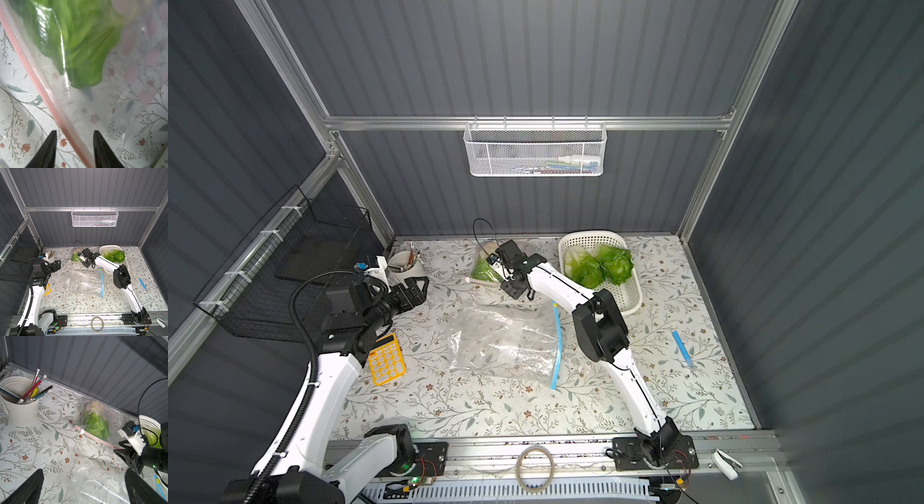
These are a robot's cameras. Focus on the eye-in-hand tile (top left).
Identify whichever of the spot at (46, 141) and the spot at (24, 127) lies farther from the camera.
The spot at (24, 127)
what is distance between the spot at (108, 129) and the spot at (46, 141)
114 mm
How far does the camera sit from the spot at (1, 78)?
118 mm
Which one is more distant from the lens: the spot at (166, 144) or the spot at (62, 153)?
The spot at (166, 144)
